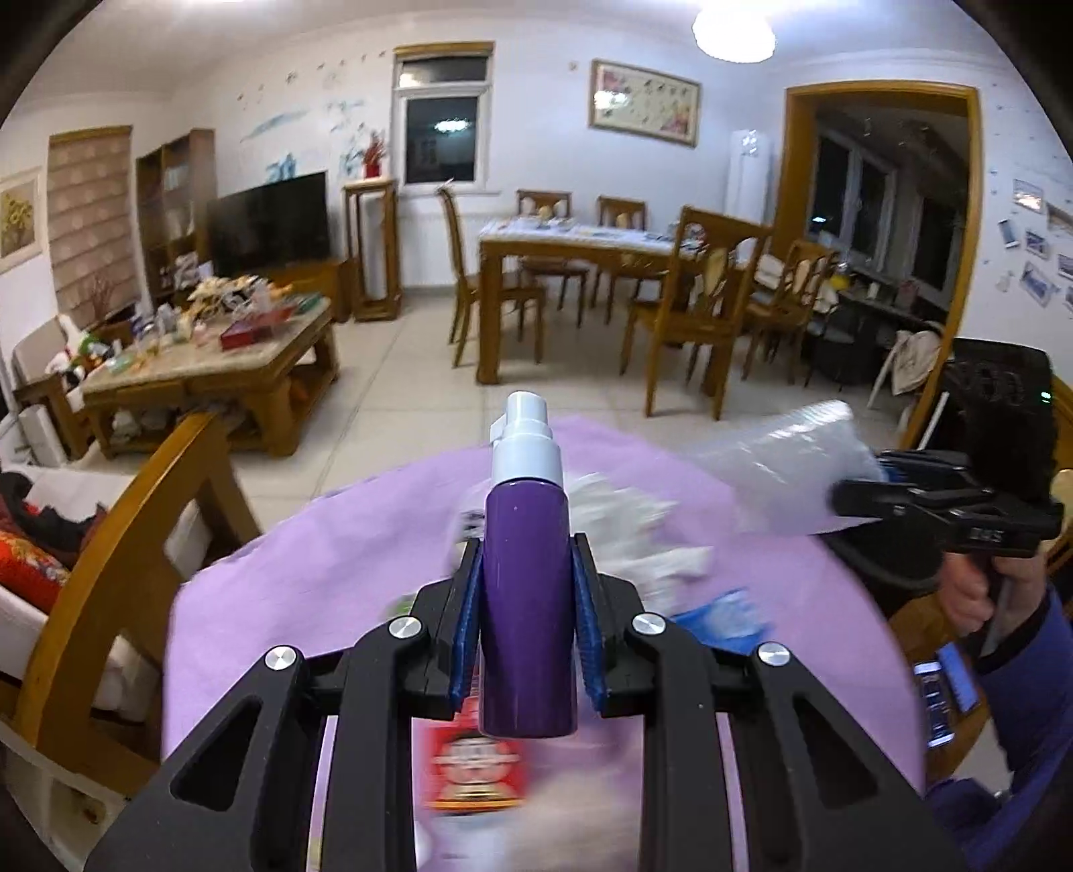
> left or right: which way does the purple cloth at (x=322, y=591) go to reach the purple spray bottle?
right
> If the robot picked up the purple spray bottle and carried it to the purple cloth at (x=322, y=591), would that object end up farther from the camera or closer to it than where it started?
farther
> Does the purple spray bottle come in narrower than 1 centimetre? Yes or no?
no
